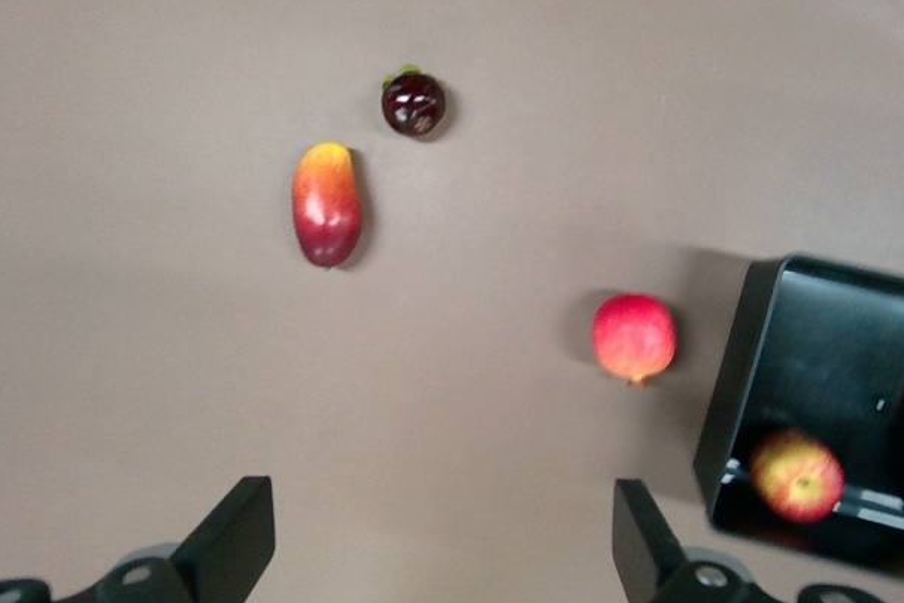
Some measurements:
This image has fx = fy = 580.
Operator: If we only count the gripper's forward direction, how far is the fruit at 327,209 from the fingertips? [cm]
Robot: About 39 centimetres
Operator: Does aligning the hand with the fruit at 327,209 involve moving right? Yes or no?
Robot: No
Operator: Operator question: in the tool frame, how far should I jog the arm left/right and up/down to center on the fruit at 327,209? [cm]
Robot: 13 centimetres left, then 10 centimetres up
